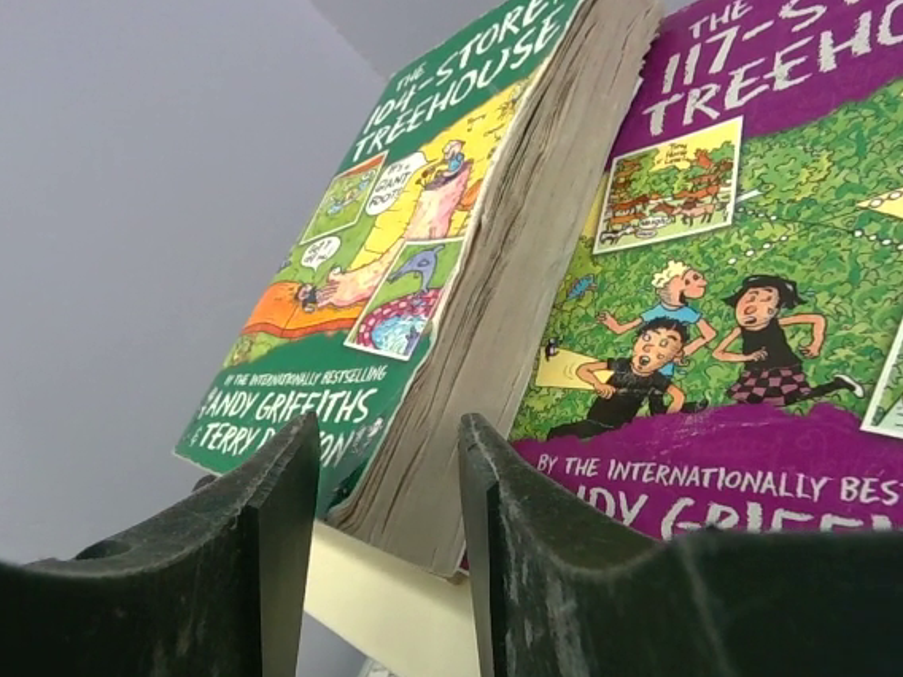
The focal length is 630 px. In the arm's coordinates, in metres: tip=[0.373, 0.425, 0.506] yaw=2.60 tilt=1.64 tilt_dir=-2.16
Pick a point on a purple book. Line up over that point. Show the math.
Purple book: pixel (741, 248)
Where the gripper would land: (388, 430)
Error right in the picture ≈ 0.086 m
Error up in the picture ≈ 0.026 m
Picture right, in the arm's axes = (cos(yaw), sin(yaw)) = (cos(2.60), sin(2.60)) = (-0.857, 0.516)
Picture up, in the arm's axes = (-sin(yaw), cos(yaw)) = (-0.516, -0.857)
Move = error right · picture right + error up · picture up = 0.086 · (-0.857, 0.516) + 0.026 · (-0.516, -0.857) = (-0.087, 0.022) m
Goal = tip + move = (0.373, 0.425) + (-0.087, 0.022) = (0.286, 0.447) m
Length of the move = √((-0.087)² + 0.022²) = 0.090 m
Lined up before moving (within 0.02 m)? 0.090 ≥ 0.02, so no
